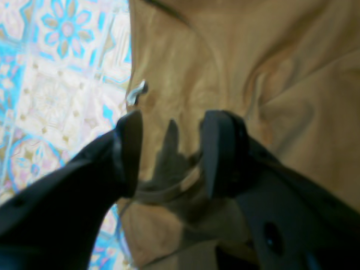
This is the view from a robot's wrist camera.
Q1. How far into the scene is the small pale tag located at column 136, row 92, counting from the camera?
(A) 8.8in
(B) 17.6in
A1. (A) 8.8in

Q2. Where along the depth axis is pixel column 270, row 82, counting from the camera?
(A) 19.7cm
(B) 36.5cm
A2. (A) 19.7cm

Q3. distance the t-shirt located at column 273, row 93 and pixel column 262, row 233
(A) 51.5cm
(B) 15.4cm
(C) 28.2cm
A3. (B) 15.4cm

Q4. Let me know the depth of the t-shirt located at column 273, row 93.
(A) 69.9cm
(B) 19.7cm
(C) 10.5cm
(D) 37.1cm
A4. (B) 19.7cm

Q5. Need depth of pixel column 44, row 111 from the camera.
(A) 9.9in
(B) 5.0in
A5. (A) 9.9in

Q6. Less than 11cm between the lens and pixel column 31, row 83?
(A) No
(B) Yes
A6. (A) No

